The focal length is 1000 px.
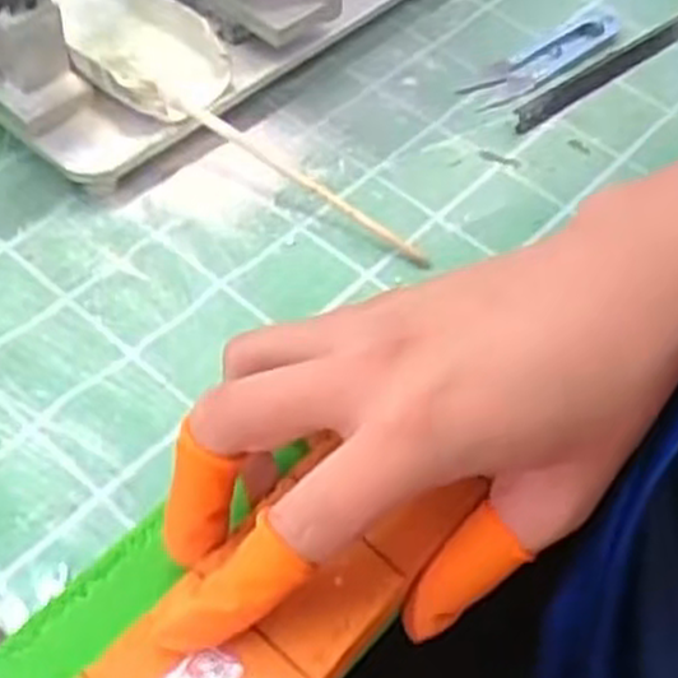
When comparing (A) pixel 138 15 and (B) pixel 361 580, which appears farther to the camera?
(A) pixel 138 15

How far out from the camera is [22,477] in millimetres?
344

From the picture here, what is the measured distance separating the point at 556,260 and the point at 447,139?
0.18 metres

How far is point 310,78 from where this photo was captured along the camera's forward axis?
1.565ft

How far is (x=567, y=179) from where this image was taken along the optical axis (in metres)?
0.46

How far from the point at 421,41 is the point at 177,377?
0.761ft

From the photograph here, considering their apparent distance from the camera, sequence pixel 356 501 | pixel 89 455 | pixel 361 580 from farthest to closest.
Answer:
pixel 89 455 → pixel 361 580 → pixel 356 501

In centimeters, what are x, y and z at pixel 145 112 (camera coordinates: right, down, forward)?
(-8.2, -9.6, 42.0)

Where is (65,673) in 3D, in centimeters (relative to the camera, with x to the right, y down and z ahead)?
(-8.1, 9.9, 29.6)

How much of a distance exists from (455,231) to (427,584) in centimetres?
17.1

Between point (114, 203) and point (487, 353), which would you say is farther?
point (114, 203)

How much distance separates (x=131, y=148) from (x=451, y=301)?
0.19 metres

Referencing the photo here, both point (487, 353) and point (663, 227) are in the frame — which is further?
point (663, 227)

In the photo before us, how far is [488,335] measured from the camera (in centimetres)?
28.0

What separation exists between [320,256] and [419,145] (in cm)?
8.4

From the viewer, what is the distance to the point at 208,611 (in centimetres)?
27.9

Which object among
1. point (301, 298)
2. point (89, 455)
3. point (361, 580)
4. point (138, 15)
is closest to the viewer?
point (361, 580)

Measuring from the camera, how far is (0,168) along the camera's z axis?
16.97 inches

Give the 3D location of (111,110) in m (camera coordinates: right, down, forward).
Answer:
(-0.097, -0.097, 0.423)

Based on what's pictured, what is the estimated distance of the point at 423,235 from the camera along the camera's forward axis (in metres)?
0.43

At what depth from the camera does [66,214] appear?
0.42 meters

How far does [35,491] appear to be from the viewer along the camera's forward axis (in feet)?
1.12

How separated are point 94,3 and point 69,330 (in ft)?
0.59
